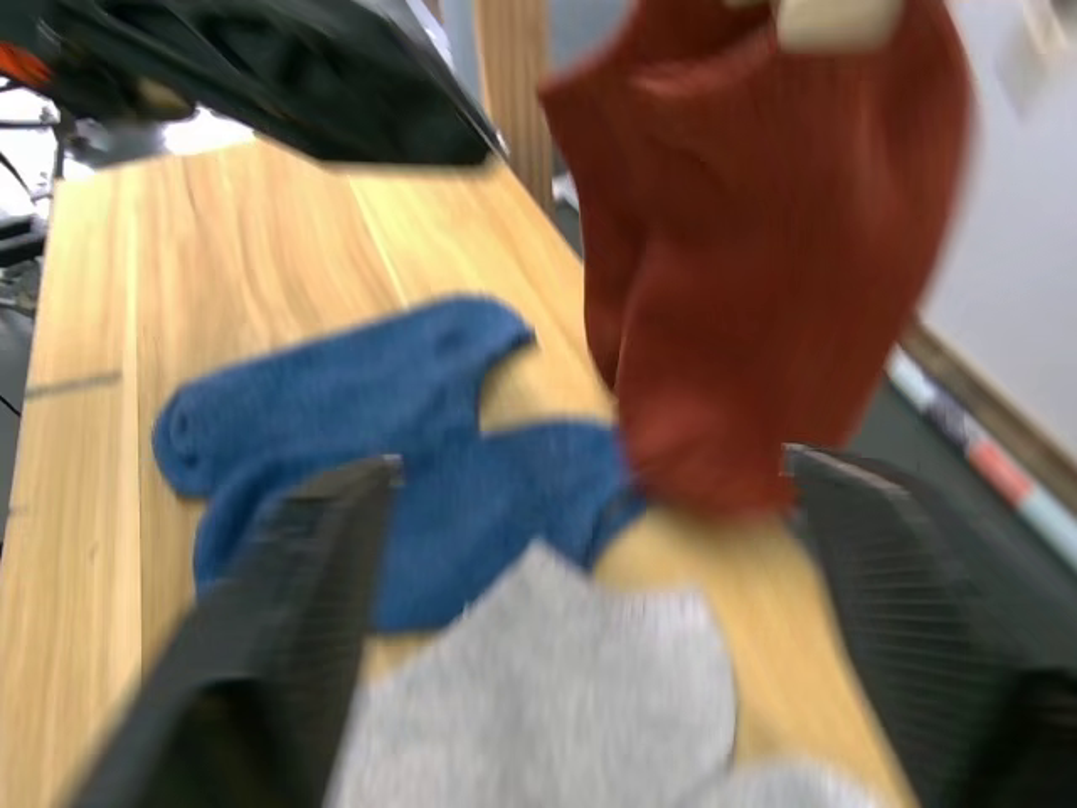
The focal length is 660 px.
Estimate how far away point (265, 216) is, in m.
0.436
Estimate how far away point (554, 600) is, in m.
0.251
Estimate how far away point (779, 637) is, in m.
0.242
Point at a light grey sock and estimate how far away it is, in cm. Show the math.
Position in the image: (569, 694)
Edges: (396, 675), (731, 675)
Span in pixels = 731 - 396 = 335 px
True span ≈ 11.9 cm
Depth = focal length · true span / span in pixels = 660 · 11.9 / 335 = 23.4 cm
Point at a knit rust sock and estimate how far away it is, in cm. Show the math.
Position in the image: (376, 388)
Edges: (157, 460), (515, 348)
Span in pixels = √((515 - 157)² + (460 - 348)²) = 375 px
True span ≈ 17.3 cm
Depth = focal length · true span / span in pixels = 660 · 17.3 / 375 = 30.4 cm
